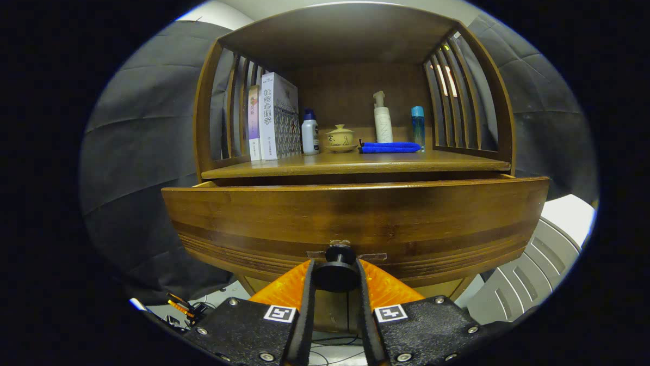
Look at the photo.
distance camera to the surface at (421, 202) = 0.122 m
camera-to-drawer knob at (336, 270) distance = 0.115 m
depth at the surface at (311, 126) = 0.415 m
the surface at (195, 137) depth beyond the surface at (233, 191) = 0.090 m
nearer of the surface at (240, 80) and the surface at (200, 281) = The surface at (240, 80)
the surface at (243, 142) depth (from camera) = 0.394 m
the surface at (195, 137) to the drawer knob at (336, 270) straight line = 0.317 m
